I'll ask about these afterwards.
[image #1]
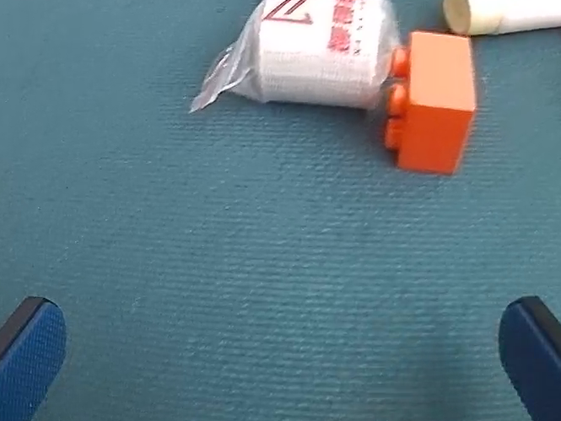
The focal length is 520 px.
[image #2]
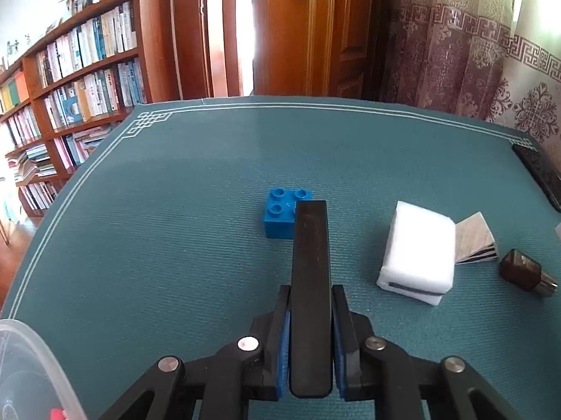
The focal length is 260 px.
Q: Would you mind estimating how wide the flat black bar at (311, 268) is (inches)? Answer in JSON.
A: {"result_in": 0.6}
